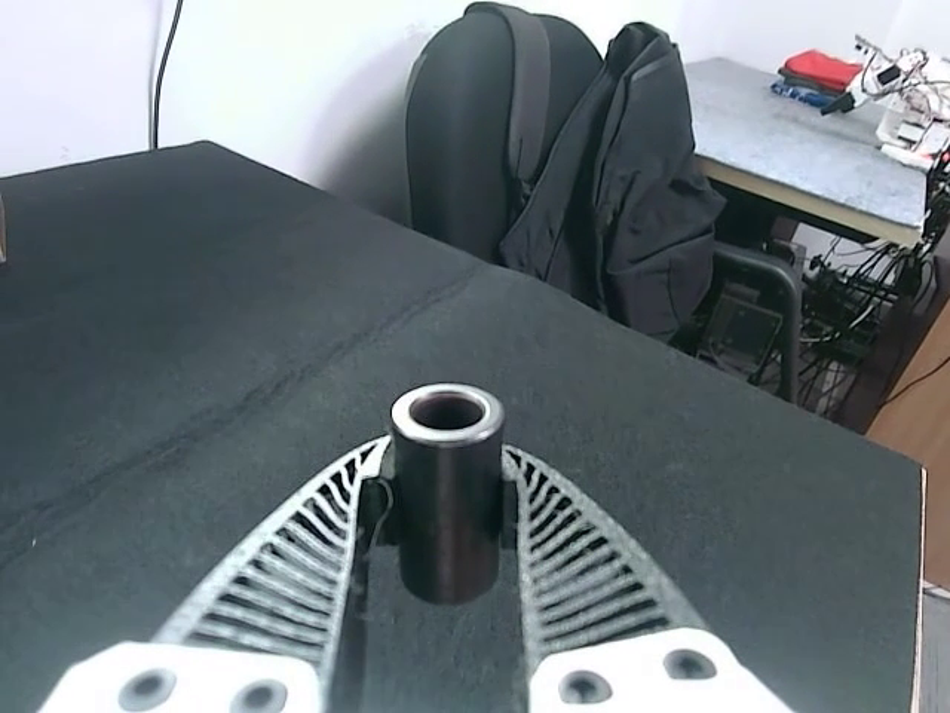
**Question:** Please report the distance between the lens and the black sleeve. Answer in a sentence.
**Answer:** The range from the camera to the black sleeve is 11.8 cm.

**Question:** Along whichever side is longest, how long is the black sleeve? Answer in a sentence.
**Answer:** The span of the black sleeve along its longest direction is 4.1 cm.

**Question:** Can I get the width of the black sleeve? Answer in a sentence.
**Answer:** Measured across, the black sleeve comes to 2.0 cm.

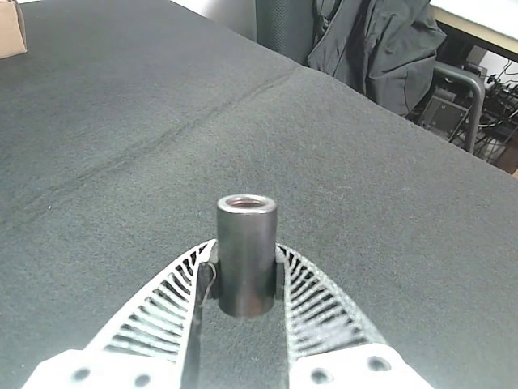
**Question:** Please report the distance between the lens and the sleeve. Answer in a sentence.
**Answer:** The range from the camera to the sleeve is 11.5 cm.

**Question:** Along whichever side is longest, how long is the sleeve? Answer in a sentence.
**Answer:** The span of the sleeve along its longest direction is 4.1 cm.

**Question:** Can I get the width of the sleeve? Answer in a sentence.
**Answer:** Measured across, the sleeve comes to 1.9 cm.

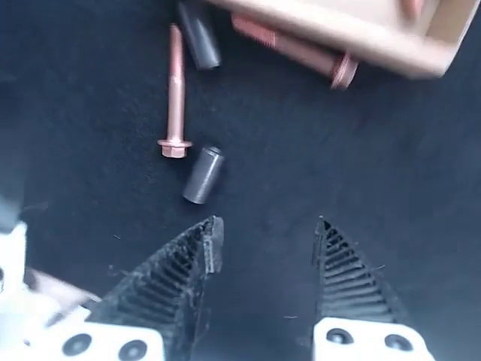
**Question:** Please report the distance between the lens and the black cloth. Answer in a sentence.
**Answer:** The range from the camera to the black cloth is 22.2 cm.

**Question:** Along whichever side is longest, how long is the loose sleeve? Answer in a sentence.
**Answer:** The span of the loose sleeve along its longest direction is 3.9 cm.

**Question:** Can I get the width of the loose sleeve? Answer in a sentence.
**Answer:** Measured across, the loose sleeve comes to 1.7 cm.

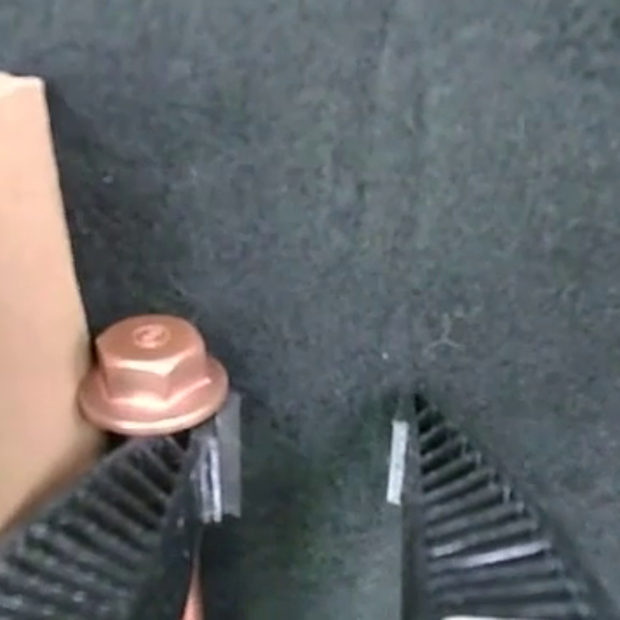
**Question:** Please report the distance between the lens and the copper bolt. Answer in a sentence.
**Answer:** The range from the camera to the copper bolt is 11.9 cm.

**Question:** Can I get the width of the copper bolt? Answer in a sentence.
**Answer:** Measured across, the copper bolt comes to 2.1 cm.

